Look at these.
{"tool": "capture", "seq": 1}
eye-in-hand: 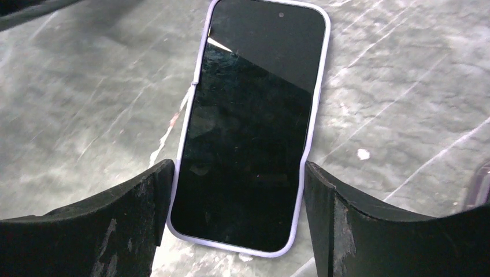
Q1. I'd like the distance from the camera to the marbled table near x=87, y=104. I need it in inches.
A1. About 7.2 in from the camera.

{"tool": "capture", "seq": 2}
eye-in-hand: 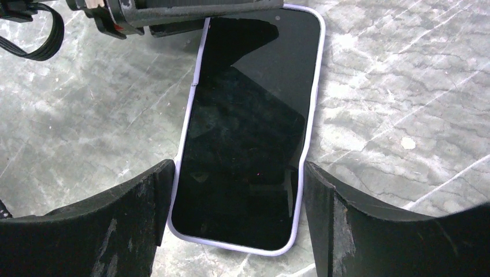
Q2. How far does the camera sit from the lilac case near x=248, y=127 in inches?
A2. Roughly 6.1 in.

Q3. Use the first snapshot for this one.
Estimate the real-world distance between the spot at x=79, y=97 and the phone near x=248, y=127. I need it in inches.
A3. Approximately 5.2 in.

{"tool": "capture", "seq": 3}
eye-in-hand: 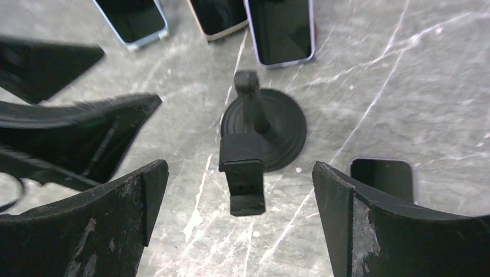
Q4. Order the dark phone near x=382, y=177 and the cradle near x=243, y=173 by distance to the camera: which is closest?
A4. Pretty sure it's the cradle.

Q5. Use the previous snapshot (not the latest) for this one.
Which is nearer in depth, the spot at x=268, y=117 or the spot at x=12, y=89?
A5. the spot at x=268, y=117

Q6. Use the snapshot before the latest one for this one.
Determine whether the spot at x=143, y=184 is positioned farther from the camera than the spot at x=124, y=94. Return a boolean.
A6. false

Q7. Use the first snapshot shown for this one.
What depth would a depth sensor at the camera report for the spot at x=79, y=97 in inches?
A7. It's about 7.3 in away.

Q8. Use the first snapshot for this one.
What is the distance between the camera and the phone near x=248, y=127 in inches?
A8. Maybe 6.0 in.

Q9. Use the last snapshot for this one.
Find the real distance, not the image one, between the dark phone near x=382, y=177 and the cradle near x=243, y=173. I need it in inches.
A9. 7.9 in

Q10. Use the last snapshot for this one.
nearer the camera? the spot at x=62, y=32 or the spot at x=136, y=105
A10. It's the spot at x=136, y=105.

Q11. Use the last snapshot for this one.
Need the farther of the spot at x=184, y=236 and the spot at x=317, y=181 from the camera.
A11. The spot at x=184, y=236 is farther.

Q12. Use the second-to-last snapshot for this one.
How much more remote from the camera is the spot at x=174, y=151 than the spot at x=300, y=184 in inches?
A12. 1.4 in, approximately.

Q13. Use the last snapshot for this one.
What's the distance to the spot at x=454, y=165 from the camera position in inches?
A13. About 11.5 in.

